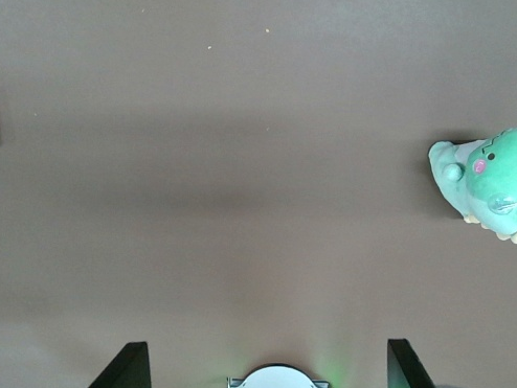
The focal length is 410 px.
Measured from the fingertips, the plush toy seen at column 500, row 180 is 0.375m away.
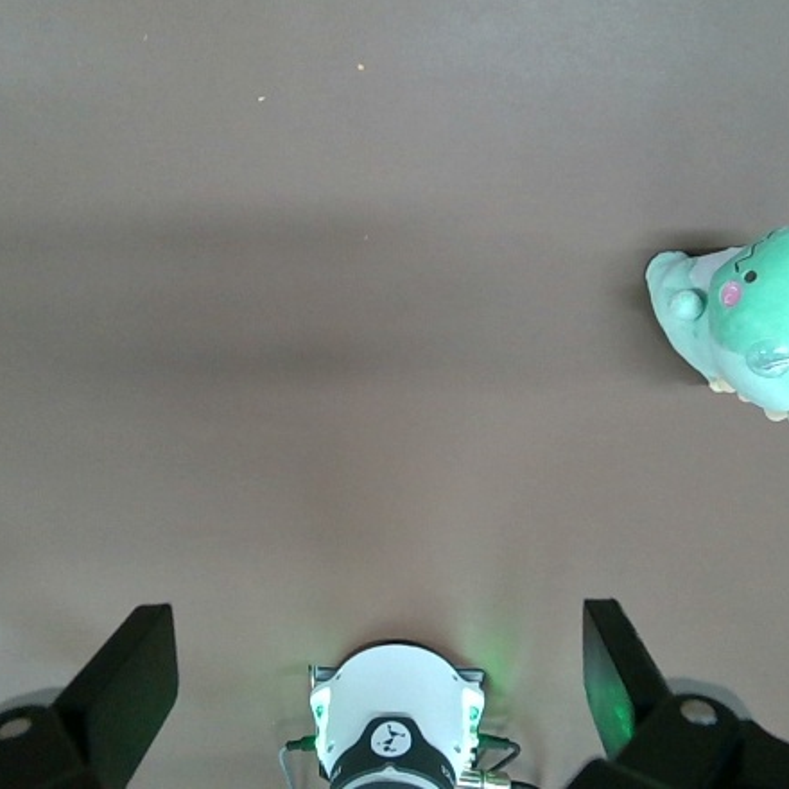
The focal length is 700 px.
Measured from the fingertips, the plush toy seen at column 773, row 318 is 0.366m away.
